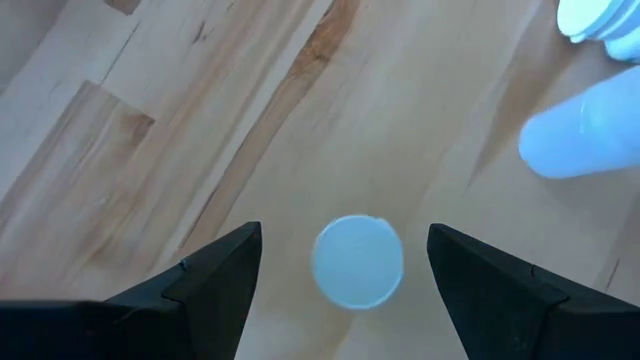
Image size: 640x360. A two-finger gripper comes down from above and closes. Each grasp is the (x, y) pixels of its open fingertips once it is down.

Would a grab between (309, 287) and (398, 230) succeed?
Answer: Yes

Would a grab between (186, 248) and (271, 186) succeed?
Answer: No

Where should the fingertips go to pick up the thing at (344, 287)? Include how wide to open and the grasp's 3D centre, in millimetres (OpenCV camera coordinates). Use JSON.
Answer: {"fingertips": [[295, 291], [403, 214]], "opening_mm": 49, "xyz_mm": [10, 26, 120]}

